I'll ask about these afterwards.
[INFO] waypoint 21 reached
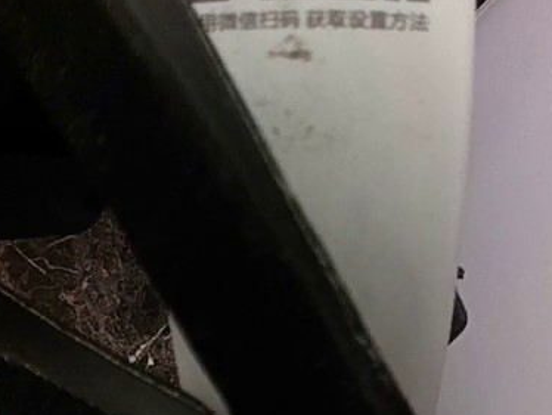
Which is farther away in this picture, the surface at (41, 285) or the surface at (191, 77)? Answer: surface at (41, 285)
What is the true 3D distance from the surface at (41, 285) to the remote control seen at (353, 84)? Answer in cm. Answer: 45.7
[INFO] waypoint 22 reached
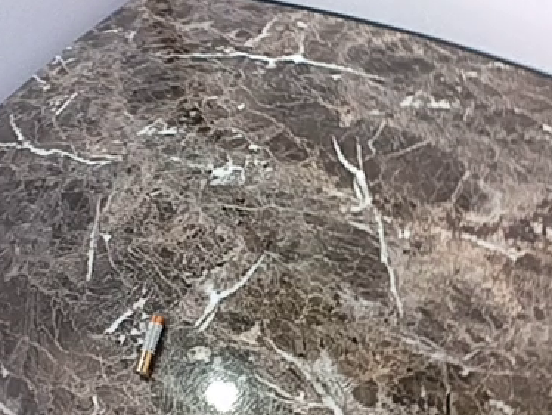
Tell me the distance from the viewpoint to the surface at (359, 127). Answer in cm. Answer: 42.1
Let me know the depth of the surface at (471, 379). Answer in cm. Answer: 26.9
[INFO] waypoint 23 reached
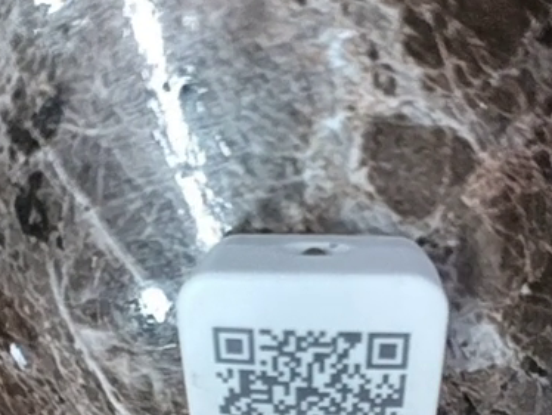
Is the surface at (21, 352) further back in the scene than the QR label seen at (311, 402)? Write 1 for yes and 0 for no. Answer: 1
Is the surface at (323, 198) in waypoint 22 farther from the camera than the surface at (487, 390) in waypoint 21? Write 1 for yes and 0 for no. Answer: 0
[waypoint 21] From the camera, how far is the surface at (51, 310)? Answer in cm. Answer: 42.9
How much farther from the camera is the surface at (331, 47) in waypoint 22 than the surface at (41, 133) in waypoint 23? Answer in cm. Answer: 42.4
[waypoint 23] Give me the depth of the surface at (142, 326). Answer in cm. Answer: 8.9
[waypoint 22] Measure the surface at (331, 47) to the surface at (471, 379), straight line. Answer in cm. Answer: 36.1
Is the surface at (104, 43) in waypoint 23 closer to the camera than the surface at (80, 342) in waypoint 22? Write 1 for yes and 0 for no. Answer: 1
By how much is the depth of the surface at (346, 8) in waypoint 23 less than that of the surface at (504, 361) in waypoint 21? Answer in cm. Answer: 47.8
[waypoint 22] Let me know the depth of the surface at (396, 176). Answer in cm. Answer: 37.9
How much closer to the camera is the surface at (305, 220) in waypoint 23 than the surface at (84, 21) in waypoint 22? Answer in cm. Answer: 64.4
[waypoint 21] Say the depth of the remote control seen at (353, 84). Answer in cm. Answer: 5.3
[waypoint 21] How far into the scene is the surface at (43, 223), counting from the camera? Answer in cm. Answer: 8.8
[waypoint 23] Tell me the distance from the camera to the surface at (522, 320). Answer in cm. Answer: 7.7
